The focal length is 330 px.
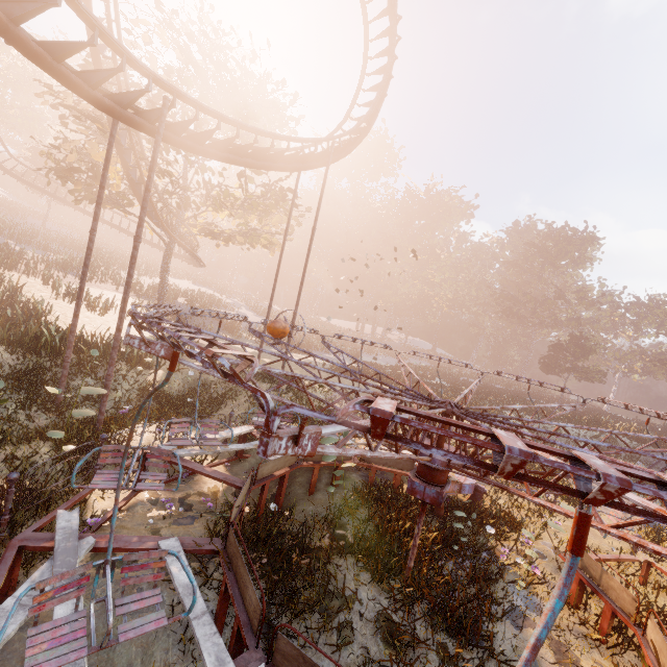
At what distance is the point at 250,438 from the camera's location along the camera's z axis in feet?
38.0

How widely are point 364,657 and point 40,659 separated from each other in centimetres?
384

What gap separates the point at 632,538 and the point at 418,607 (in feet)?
14.4

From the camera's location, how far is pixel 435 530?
7609 millimetres

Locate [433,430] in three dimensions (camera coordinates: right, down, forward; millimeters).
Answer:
(378, 370, 1266)

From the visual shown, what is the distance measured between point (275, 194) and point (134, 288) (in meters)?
16.7

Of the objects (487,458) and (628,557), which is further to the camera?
(628,557)

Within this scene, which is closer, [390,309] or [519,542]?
[519,542]

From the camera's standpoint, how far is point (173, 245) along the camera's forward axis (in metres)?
23.6

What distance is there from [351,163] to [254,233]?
4942 centimetres

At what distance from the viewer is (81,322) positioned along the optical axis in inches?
760

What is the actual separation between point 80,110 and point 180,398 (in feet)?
46.9

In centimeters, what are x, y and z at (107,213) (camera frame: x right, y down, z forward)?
(-4799, -2560, 7094)

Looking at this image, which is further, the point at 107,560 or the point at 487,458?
the point at 487,458

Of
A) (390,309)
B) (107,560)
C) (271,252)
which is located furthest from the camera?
(390,309)

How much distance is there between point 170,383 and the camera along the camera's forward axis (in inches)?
553

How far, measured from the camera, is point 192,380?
1536 centimetres

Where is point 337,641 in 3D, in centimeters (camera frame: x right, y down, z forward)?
(5, 449, 486)

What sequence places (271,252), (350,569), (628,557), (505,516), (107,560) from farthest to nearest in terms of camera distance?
1. (271,252)
2. (505,516)
3. (628,557)
4. (350,569)
5. (107,560)

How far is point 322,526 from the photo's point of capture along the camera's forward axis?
754cm

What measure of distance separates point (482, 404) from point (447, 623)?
67.5 ft

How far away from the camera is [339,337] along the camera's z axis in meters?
10.2

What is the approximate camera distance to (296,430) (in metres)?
1.74
